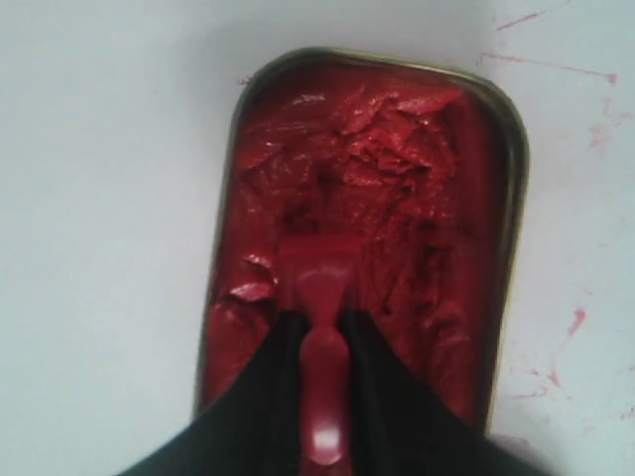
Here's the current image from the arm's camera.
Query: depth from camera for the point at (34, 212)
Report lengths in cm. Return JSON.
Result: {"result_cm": 19.9}
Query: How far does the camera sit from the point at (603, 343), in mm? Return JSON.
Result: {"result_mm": 159}
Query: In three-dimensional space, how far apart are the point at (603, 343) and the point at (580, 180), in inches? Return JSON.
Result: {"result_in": 2.1}
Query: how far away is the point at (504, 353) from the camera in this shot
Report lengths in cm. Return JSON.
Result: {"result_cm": 16.7}
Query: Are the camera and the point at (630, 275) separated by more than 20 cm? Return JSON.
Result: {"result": false}
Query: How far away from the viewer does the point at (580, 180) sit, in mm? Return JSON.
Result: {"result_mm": 153}
